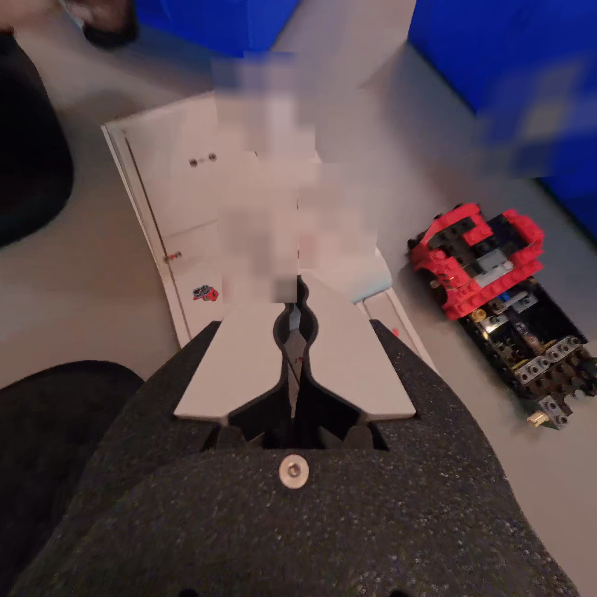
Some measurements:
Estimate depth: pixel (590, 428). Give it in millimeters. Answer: 145 millimeters.
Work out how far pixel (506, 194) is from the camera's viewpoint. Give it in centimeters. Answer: 18.2 centimeters.
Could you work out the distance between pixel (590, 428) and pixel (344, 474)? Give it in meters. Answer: 0.191 meters.
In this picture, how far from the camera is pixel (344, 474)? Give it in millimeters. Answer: 49 millimeters.
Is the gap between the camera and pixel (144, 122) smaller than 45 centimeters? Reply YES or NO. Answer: YES.
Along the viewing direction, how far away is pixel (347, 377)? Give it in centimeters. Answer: 7.3 centimeters.
